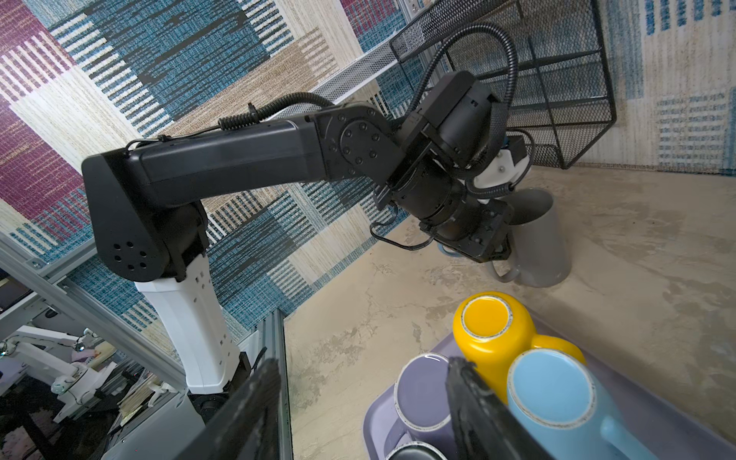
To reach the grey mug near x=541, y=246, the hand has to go right.
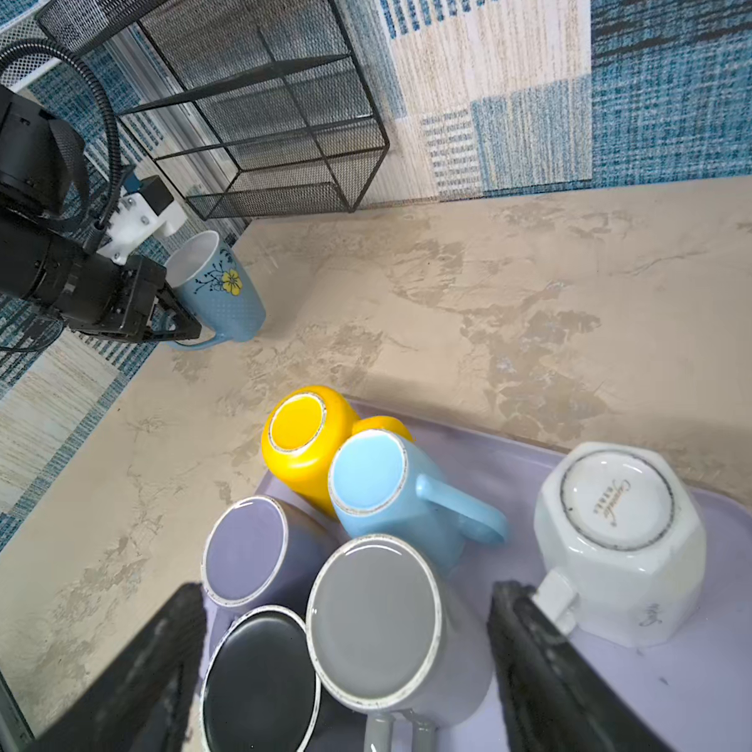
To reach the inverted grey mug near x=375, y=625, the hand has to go right.
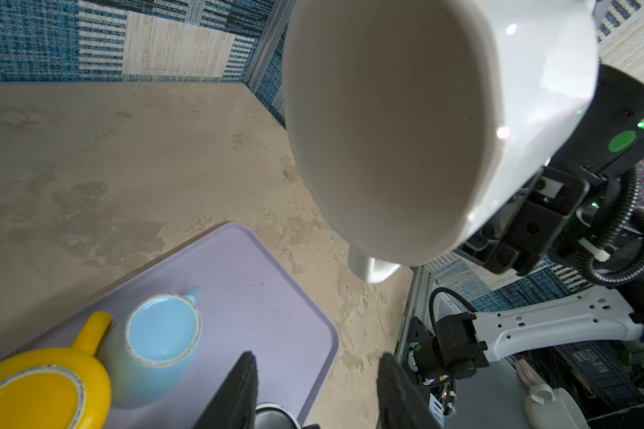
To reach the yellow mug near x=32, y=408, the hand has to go left.
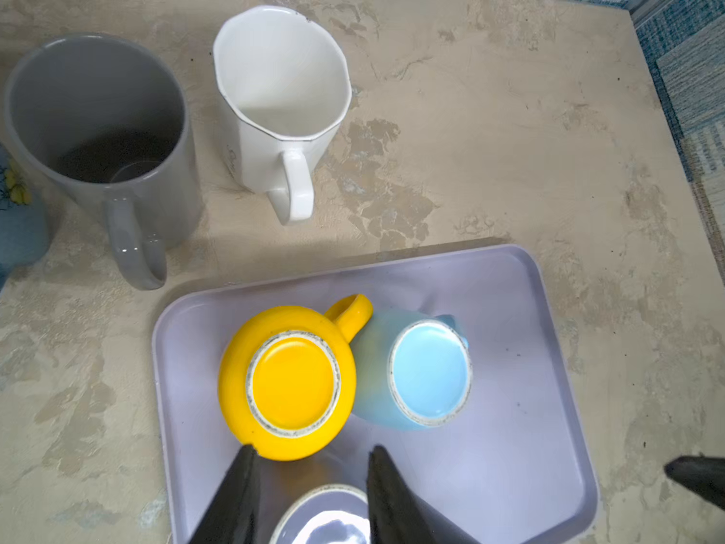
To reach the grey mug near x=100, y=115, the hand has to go left.
